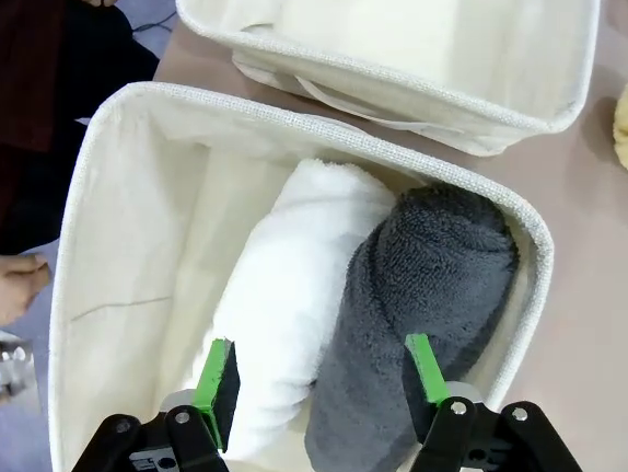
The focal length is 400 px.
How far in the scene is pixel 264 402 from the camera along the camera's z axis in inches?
9.05

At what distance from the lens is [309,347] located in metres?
0.224

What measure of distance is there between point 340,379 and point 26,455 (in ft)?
5.934

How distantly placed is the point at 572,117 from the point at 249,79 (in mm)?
224

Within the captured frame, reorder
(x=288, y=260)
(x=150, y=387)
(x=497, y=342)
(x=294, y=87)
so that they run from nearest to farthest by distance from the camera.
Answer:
1. (x=497, y=342)
2. (x=288, y=260)
3. (x=294, y=87)
4. (x=150, y=387)

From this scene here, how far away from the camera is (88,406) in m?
0.213

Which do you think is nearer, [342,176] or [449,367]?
[449,367]

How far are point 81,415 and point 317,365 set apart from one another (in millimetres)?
158

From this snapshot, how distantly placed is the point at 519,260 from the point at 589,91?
214mm

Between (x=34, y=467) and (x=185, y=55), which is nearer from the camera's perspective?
(x=185, y=55)

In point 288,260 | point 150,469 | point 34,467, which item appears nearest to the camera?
point 150,469

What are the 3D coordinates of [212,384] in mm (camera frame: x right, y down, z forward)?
(-31, 45, 113)

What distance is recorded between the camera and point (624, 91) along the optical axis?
23.6 centimetres

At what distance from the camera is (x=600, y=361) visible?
27.8 centimetres

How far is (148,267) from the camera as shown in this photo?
0.807 feet

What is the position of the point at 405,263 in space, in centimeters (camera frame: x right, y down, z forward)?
(4.0, 1.2, 17.2)

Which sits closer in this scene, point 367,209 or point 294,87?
point 367,209

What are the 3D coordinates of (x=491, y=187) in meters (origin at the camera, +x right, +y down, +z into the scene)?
(0.071, -0.019, 0.147)

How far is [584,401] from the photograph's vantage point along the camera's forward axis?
0.282 meters

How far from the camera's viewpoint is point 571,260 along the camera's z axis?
275 millimetres

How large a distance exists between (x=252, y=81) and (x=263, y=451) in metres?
0.307

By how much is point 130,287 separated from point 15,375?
1459 mm

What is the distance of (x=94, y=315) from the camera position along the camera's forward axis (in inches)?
7.94
